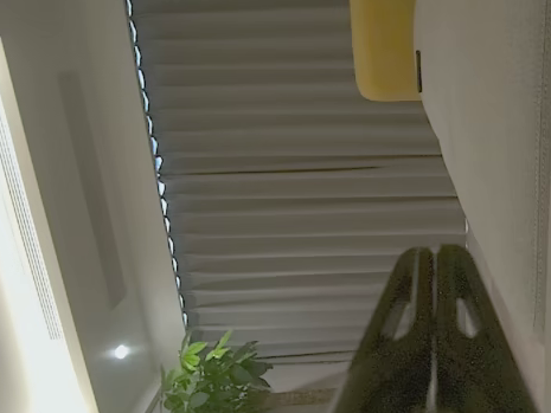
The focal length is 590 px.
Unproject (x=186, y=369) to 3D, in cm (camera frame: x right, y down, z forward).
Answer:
(-52.7, 101.2, 383.8)

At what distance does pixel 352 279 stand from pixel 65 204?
1.908 metres

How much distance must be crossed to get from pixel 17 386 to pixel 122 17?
222.3cm

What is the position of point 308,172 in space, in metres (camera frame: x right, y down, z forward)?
(0.235, -0.240, 4.137)

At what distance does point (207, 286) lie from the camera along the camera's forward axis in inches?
179.58

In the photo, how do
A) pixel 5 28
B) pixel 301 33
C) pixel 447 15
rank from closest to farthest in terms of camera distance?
1. pixel 447 15
2. pixel 5 28
3. pixel 301 33

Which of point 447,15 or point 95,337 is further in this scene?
point 95,337

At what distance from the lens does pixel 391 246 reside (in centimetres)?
411.1

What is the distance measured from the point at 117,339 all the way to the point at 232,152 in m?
1.440

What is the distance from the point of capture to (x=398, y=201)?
407.7cm

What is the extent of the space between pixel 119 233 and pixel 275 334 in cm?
132.5

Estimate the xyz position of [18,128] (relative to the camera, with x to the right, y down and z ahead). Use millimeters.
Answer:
(-1235, -387, 3292)

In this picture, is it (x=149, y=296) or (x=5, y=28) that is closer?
(x=5, y=28)

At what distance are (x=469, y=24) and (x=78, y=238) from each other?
10.920ft

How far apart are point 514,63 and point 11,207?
10.090 feet

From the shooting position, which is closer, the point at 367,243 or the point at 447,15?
the point at 447,15

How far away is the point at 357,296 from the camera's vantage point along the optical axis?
171.82 inches

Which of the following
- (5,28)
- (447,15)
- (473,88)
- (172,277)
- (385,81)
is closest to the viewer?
(473,88)

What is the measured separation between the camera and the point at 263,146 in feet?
13.600

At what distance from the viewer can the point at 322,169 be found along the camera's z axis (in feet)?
13.492

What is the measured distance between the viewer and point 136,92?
13.496ft

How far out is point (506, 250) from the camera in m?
0.700

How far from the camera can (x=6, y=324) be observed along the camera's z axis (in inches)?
126.15
